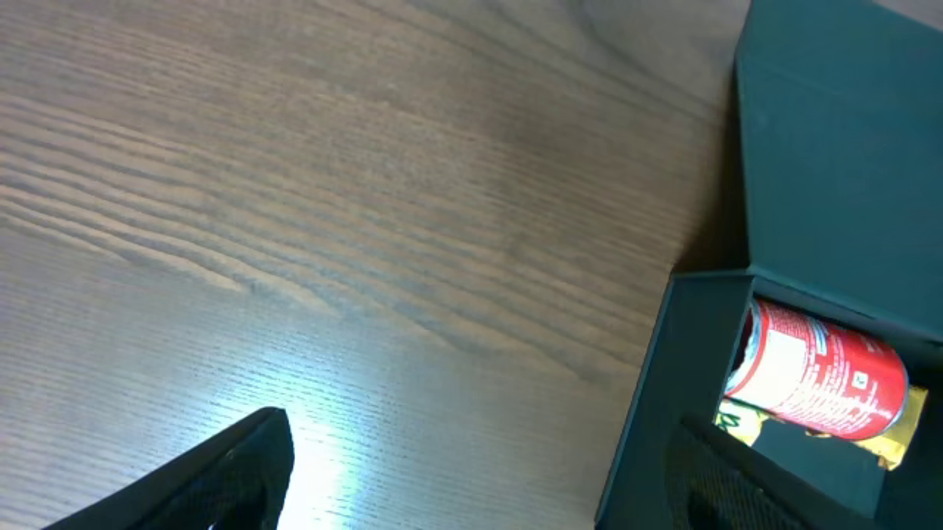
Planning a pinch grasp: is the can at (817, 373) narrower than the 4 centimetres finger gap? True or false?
false
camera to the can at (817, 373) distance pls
26.2 centimetres
